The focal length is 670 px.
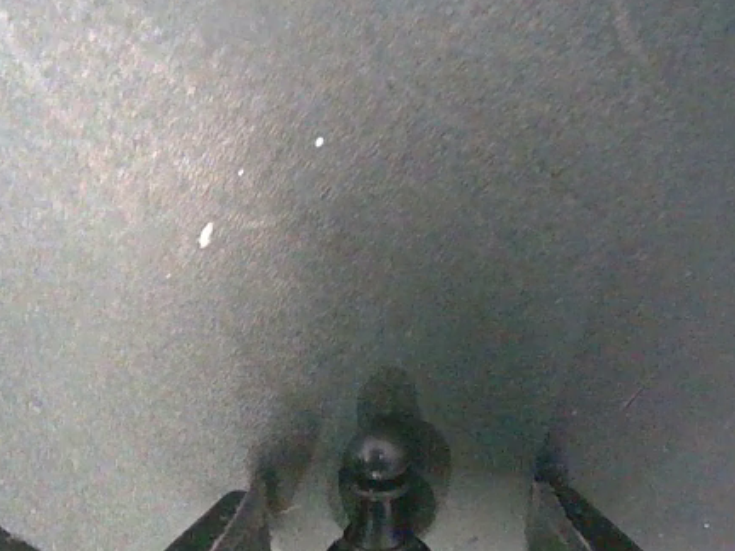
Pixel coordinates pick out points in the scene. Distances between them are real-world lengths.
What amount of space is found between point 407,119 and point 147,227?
0.116 ft

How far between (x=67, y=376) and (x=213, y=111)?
45 millimetres

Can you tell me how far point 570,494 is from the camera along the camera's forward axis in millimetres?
85

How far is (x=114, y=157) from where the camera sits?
81mm

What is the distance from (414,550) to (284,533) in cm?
2.1

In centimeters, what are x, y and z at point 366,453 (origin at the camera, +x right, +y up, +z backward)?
(0.0, -2.5, -9.1)

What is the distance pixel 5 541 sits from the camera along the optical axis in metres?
0.108

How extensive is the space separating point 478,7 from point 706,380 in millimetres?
54

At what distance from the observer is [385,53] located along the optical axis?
73 millimetres

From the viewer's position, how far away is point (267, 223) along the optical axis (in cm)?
8.2

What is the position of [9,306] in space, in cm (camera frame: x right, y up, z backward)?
(-4.9, -0.4, -9.1)

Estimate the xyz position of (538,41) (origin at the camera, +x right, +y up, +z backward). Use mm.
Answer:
(18, 25, -71)

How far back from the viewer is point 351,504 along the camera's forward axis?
0.096m

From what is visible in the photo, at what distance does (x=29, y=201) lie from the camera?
85 millimetres

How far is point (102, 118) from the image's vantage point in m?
0.080

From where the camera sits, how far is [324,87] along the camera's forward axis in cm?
7.5

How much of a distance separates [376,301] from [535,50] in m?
0.035

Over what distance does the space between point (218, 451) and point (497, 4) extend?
0.069 m
